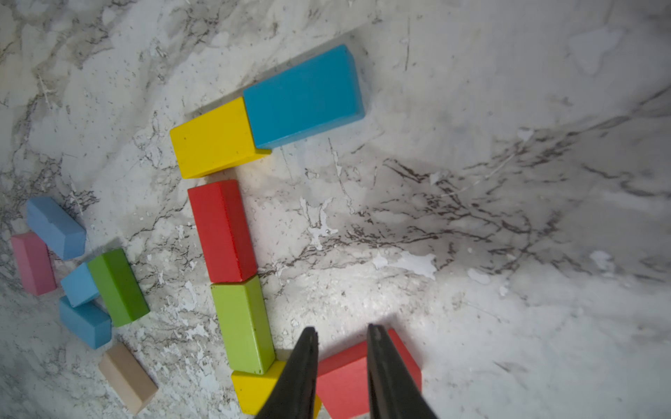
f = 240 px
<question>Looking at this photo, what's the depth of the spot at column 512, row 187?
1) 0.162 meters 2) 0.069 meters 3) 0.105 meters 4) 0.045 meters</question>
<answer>3</answer>
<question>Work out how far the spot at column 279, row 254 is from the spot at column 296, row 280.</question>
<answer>0.019 meters</answer>
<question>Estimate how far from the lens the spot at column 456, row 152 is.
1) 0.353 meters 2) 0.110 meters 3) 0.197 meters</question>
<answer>2</answer>
